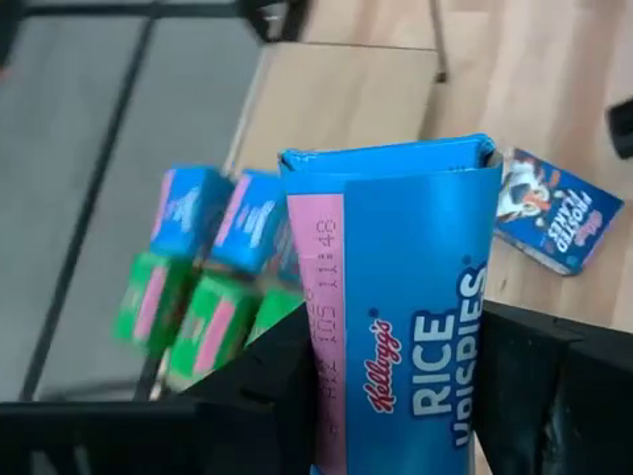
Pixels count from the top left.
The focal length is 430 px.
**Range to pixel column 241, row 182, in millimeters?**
336 mm.

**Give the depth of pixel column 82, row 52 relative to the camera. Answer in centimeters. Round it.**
202 cm.

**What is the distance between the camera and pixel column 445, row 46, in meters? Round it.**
0.48 m.

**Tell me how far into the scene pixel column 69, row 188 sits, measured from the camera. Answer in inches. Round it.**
72 in.

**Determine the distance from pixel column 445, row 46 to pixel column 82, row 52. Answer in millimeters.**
2058 mm.

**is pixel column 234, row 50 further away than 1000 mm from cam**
Yep.

